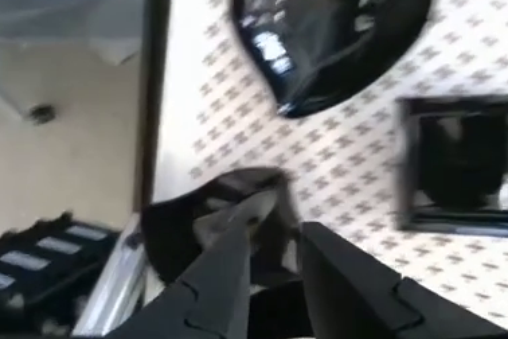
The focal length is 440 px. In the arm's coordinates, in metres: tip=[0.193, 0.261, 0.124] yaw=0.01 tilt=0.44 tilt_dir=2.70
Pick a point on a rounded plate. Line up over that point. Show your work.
Rounded plate: pixel (332, 12)
Where the gripper would land: (362, 167)
Error right in the image: about -0.011 m
Error up in the image: about 0.072 m
Image right, in the arm's axes = (cos(yaw), sin(yaw)) = (cos(0.01), sin(0.01)) = (1.000, 0.010)
Image up, in the arm's axes = (-sin(yaw), cos(yaw)) = (-0.010, 1.000)
Move = error right * image right + error up * image up = -0.011 * (1.000, 0.010) + 0.072 * (-0.010, 1.000) = (-0.012, 0.072) m
Target = tip + move = (0.193, 0.261) + (-0.012, 0.072) = (0.181, 0.333) m
Length of the move = sqrt((-0.012)^2 + 0.072^2) = 0.073 m
Lined up already (within 0.02 m)? 0.073 >= 0.02, so no
